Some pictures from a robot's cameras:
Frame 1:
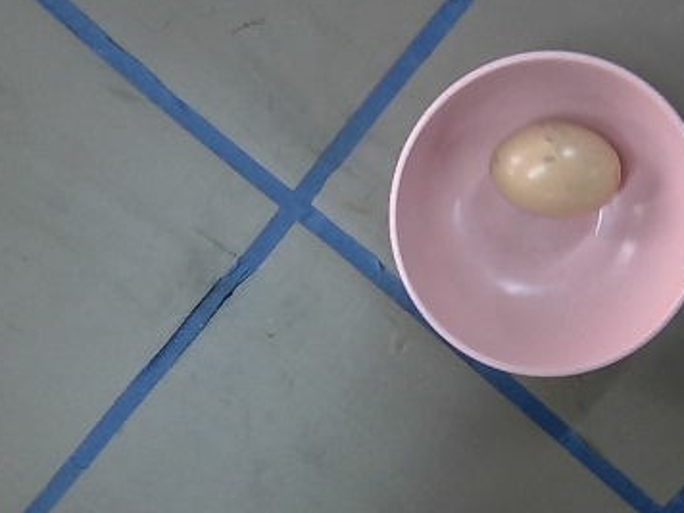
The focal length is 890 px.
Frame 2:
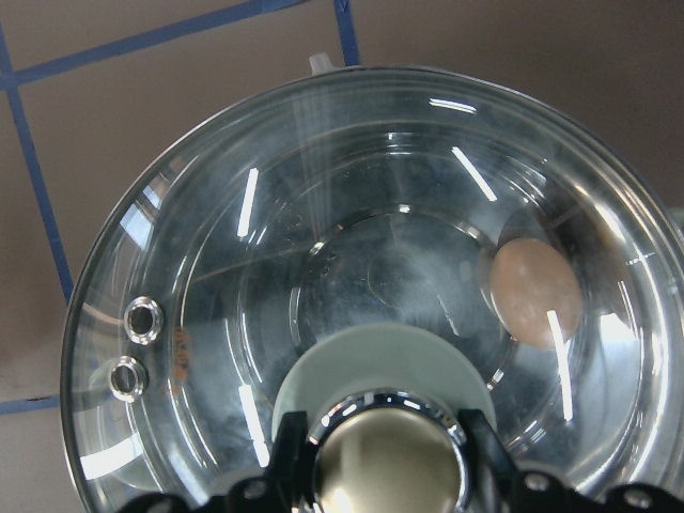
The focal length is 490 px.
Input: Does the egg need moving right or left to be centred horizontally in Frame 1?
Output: left
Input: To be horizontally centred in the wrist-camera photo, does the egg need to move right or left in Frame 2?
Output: left
